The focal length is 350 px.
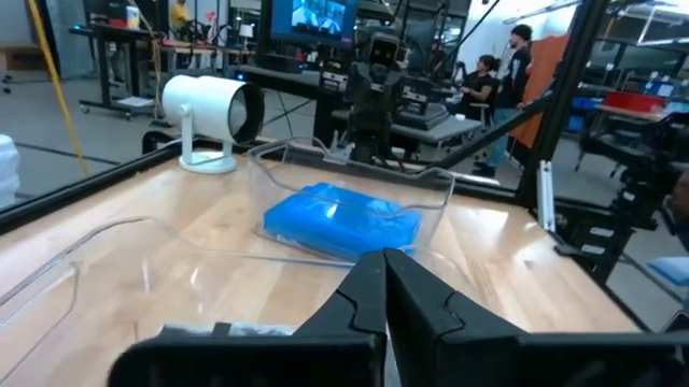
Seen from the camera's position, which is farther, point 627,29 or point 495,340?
point 627,29

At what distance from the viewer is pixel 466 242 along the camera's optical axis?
566mm

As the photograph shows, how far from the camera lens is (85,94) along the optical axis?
391.7 centimetres

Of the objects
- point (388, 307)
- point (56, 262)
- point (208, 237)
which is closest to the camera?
point (388, 307)

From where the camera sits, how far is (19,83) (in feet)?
13.006

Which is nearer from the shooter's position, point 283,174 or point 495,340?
point 495,340

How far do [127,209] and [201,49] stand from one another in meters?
3.870

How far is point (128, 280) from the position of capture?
0.354 metres

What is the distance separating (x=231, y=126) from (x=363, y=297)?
60.7cm

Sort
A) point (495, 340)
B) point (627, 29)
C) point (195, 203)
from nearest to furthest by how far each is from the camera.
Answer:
point (495, 340), point (195, 203), point (627, 29)

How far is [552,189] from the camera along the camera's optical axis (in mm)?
722

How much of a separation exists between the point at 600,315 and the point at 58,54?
5419mm

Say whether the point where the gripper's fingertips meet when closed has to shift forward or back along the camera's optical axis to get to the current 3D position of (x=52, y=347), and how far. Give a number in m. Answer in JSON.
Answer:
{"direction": "forward", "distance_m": 0.161}

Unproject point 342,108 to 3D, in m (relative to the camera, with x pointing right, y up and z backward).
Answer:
(-0.014, 0.289, -1.131)

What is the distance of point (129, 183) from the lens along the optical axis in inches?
22.22

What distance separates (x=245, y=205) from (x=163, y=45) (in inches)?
151.84

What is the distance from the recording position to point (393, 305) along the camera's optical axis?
8.8 cm

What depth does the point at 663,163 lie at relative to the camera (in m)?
0.706

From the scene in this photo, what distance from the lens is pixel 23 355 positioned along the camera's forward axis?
261 mm

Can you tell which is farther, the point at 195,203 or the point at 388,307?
the point at 195,203

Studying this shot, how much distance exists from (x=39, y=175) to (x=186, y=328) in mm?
2691

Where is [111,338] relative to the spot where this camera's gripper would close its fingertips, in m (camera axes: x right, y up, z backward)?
(-0.206, -0.099, -0.177)

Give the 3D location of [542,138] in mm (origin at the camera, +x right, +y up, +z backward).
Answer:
(413, 125, -734)

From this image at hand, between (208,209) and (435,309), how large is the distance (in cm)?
51.3

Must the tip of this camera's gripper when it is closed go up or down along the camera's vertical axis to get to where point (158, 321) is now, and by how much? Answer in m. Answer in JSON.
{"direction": "down", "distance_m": 0.094}

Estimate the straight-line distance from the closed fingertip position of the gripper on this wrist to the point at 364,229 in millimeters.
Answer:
343

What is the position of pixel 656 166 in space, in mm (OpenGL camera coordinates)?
(640, 64, -713)
